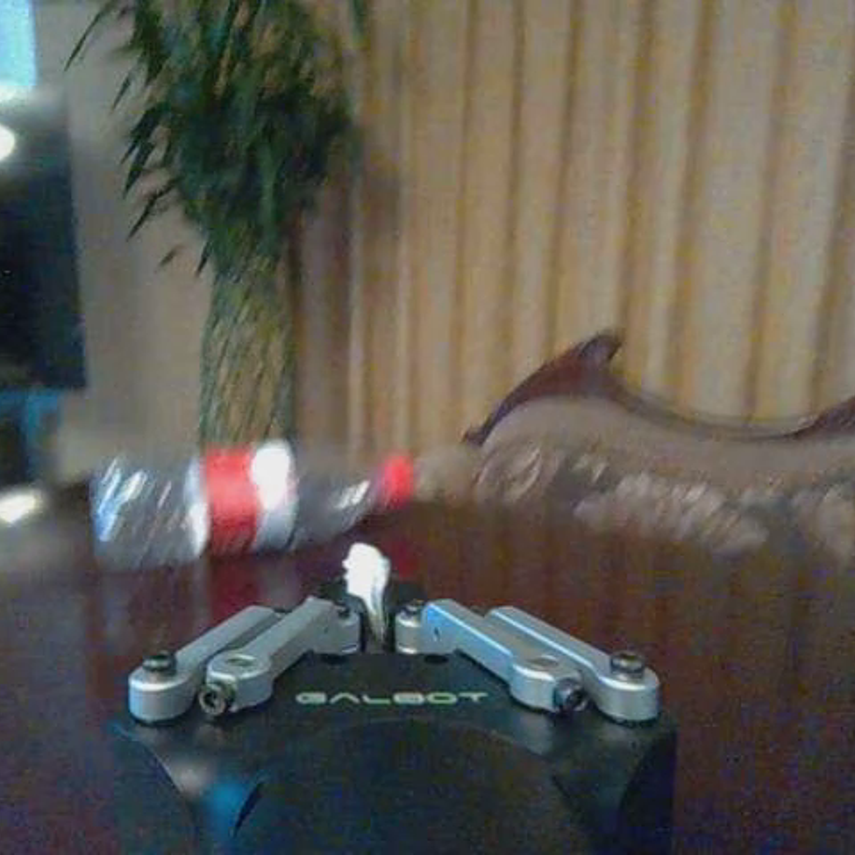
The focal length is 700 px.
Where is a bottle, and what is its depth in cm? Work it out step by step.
Position in the image: (260, 497)
Edge pixels: (92, 517), (413, 479)
Span in the image = sqrt((413 - 92)**2 + (517 - 479)**2) = 323 px
Actual span ~ 21.4 cm
Distance = focal length * actual span / span in the image = 700 * 21.4 / 323 = 46.4 cm
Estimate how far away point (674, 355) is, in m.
1.993
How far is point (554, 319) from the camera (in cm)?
220.4
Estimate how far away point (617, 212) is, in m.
2.020
